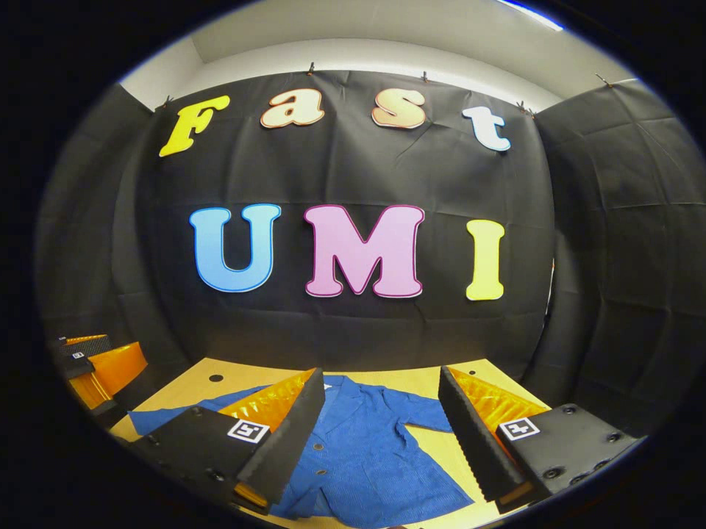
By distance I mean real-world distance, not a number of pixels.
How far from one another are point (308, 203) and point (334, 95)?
0.55m

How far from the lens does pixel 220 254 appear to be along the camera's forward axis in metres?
0.69

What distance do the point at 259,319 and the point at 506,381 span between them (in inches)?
33.26

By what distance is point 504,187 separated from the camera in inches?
29.37

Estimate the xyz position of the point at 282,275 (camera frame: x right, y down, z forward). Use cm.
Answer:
(-22.1, 3.9, 71.0)

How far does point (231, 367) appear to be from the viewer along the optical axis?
729 millimetres

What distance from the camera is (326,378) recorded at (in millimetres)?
713

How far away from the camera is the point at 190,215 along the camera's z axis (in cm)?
66.8

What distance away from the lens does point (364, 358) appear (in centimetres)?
74.9

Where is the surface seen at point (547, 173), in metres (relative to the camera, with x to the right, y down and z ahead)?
(0.893, -0.500, 0.746)

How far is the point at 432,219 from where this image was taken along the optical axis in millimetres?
719

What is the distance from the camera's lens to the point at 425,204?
71.9 centimetres

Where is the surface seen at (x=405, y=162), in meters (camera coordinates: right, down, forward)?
(0.172, -0.399, 0.723)

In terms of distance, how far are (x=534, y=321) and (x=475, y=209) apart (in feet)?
1.91

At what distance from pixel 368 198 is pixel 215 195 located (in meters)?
0.52

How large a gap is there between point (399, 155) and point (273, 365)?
0.95 m

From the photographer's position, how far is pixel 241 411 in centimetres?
8.1

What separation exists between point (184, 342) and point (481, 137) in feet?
5.10
